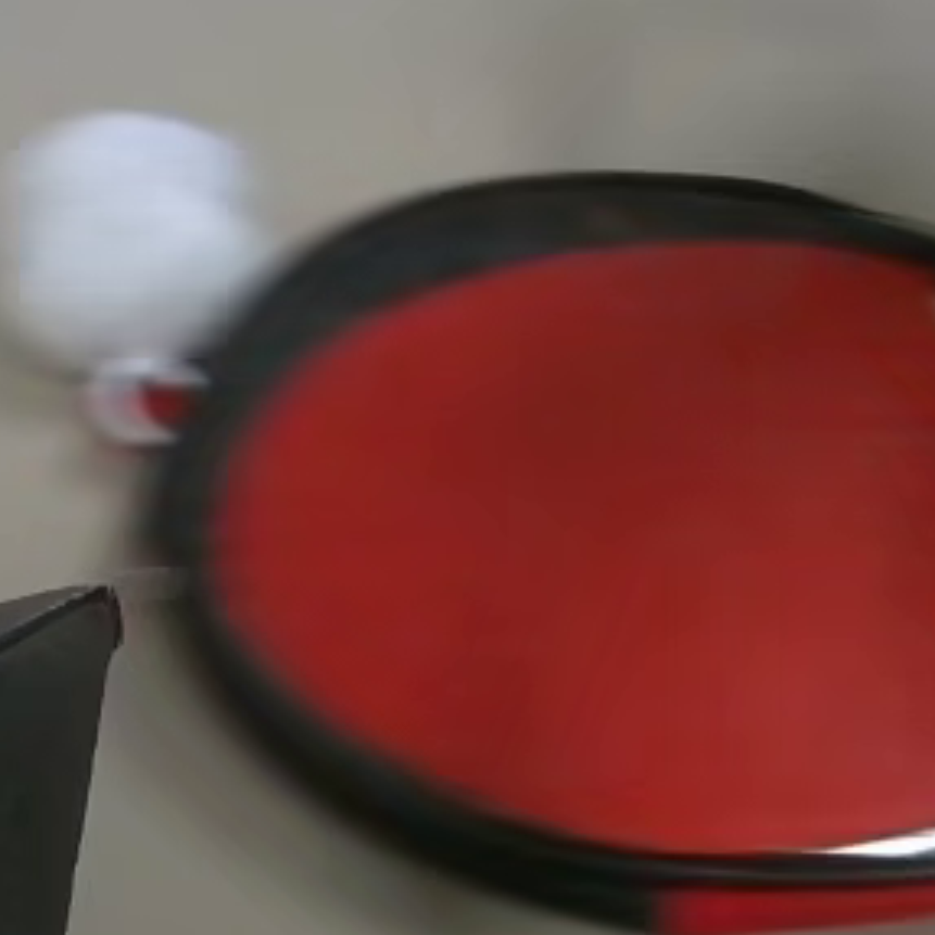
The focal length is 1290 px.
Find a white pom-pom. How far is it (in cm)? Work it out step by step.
Pixel: (144, 245)
Edges: (135, 115), (135, 356)
Span in the image = 356 - 115 = 241 px
True span ≈ 5.6 cm
Depth = focal length * true span / span in the image = 1290 * 5.6 / 241 = 30.0 cm
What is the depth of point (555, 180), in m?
0.29
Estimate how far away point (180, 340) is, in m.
0.28
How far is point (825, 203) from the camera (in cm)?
27.7
